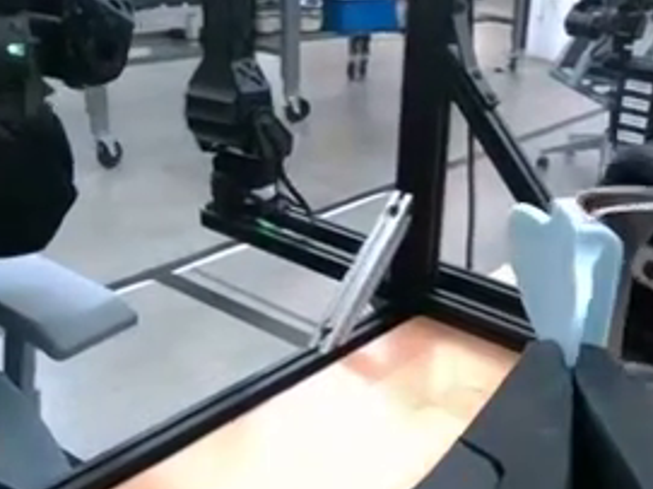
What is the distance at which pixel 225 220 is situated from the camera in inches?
34.40

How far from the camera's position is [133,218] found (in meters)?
3.230

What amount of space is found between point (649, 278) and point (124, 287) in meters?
2.561

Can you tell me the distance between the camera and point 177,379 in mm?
2147

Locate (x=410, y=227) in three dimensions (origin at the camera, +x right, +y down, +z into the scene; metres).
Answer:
(0.074, -0.015, 0.679)

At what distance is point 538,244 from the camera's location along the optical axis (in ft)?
0.403

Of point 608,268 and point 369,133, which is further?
point 369,133

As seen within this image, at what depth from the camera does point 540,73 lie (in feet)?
16.286

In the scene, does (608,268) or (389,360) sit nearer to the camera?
(608,268)

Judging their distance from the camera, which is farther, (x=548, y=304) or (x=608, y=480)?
(x=548, y=304)

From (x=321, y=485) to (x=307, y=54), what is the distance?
5.296m

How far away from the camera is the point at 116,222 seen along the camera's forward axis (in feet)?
10.412

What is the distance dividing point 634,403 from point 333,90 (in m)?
5.050

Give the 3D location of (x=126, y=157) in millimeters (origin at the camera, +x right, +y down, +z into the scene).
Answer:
(-906, -407, 3969)

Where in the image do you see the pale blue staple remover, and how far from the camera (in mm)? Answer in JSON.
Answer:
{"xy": [562, 275], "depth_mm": 113}

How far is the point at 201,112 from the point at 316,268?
20.9 cm

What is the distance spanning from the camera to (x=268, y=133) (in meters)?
0.841

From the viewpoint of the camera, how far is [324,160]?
3.704m
